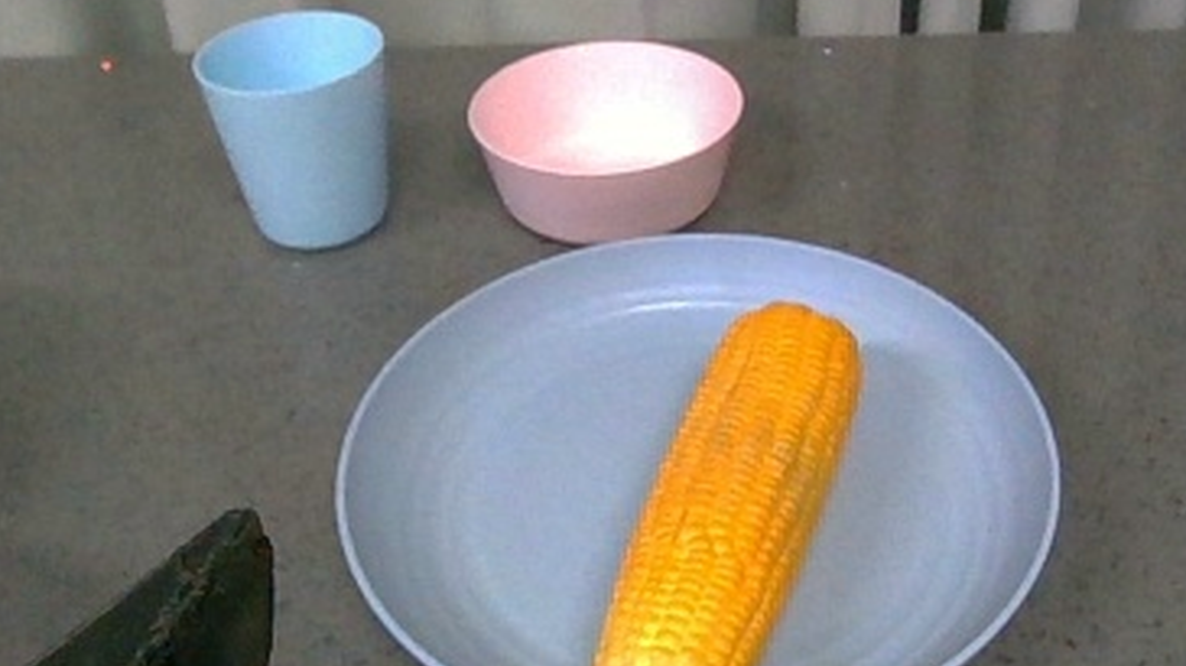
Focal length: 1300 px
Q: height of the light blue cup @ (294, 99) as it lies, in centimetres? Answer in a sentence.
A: It stands 8 centimetres high.
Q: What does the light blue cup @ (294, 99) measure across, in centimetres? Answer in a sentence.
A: I'd say 6 centimetres.
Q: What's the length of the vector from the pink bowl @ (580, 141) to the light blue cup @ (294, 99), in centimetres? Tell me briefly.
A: 14 centimetres or so.
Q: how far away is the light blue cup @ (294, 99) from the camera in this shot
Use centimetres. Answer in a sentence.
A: The depth is 50 centimetres.
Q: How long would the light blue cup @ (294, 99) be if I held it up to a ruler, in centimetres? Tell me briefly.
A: 10 centimetres or so.
